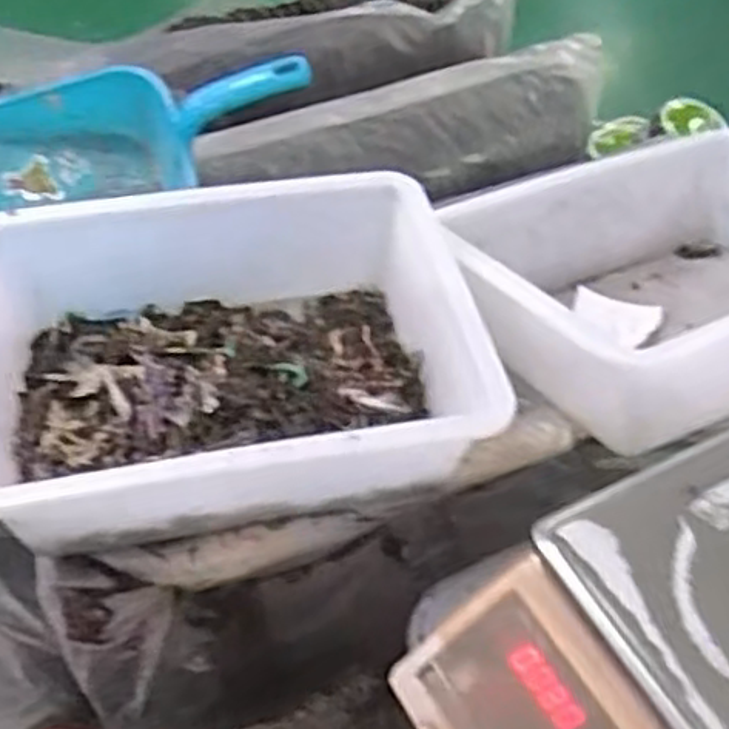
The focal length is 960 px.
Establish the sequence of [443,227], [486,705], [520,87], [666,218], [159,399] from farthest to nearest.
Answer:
[520,87]
[666,218]
[443,227]
[159,399]
[486,705]

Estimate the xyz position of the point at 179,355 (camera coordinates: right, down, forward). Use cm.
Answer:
(-14.3, -0.7, 73.4)

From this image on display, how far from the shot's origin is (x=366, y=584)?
689 mm

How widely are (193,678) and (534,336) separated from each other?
1.105 feet

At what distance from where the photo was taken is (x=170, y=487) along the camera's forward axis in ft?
1.88

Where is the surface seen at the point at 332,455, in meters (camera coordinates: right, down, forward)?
(-0.020, 0.056, 0.586)

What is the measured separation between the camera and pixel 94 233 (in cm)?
72.9

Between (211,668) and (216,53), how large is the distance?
2.213 feet

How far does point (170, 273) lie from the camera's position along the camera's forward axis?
0.76 meters

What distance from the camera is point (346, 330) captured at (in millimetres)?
783

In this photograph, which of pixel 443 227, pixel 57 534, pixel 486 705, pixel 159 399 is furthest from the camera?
pixel 443 227

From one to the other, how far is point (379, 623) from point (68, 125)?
1.768 feet

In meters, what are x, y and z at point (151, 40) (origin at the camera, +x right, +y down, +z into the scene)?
(-0.227, -0.346, 1.008)

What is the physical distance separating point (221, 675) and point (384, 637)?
0.12m

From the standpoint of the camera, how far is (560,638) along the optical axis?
546 millimetres

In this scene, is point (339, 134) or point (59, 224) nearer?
point (59, 224)

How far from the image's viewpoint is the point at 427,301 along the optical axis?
2.679 ft

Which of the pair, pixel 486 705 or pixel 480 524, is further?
pixel 480 524

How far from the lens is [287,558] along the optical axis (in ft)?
2.17

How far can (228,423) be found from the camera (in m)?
0.69

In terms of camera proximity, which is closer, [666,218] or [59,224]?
[59,224]

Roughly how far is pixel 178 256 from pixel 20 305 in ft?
0.42

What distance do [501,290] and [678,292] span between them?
251mm
